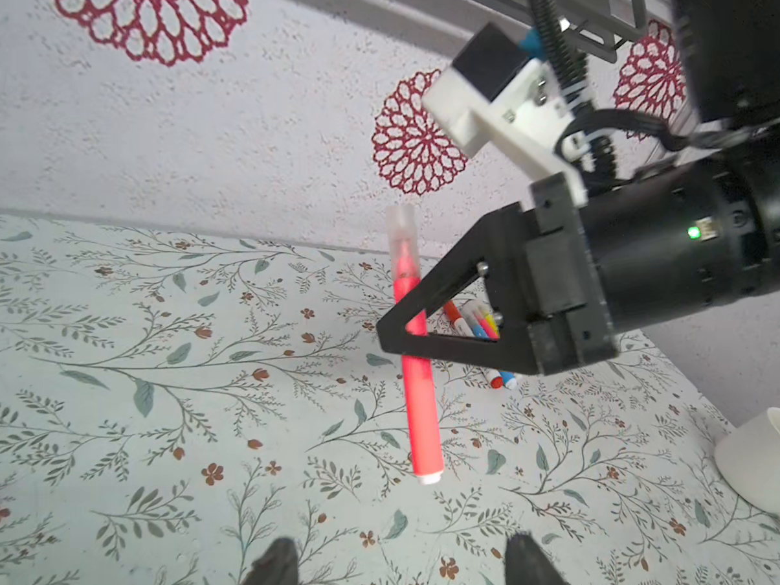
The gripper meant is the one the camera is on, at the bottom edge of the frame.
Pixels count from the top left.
side shift to align with the slim red plastic pen (centimeters; use signs: + is right): 0.8
jaw alignment to the translucent pen cap (centimeters; count right and up as positive): (0.0, 0.9)
the translucent pen cap ahead of fingertips along the approach axis (centimeters): 15.5
